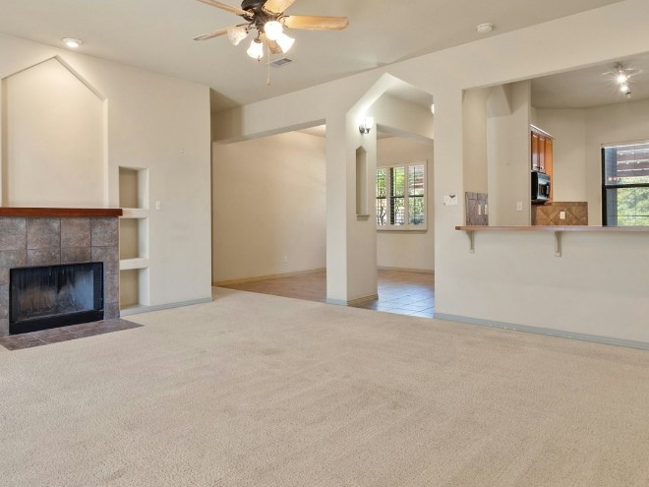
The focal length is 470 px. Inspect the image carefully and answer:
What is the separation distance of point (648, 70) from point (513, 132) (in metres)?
1.72

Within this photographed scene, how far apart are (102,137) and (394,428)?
15.2 ft

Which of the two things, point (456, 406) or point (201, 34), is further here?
point (201, 34)

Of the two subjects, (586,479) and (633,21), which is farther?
(633,21)

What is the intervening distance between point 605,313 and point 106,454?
169 inches

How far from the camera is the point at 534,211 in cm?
722

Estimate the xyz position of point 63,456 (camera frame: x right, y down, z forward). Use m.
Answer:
(-1.25, 1.01, 2.13)

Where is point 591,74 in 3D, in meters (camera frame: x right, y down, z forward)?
(3.41, -2.23, 6.57)

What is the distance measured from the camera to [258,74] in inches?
233

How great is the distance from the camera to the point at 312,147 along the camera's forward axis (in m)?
10.4

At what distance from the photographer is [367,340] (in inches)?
175

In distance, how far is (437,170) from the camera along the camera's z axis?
5.48 meters

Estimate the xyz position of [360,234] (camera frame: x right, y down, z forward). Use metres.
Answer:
(0.44, -0.13, 6.63)

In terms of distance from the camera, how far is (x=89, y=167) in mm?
5224

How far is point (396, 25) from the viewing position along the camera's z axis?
15.0ft

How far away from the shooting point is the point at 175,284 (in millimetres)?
6069

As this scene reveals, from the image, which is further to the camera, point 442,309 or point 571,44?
point 442,309

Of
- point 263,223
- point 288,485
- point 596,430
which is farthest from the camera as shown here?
point 263,223

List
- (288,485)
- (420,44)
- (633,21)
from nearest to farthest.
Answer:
(288,485) → (633,21) → (420,44)

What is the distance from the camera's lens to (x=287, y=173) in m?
9.77

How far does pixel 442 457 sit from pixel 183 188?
16.0ft

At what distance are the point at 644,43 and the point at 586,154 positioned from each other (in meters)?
4.72

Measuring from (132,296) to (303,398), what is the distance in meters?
3.70
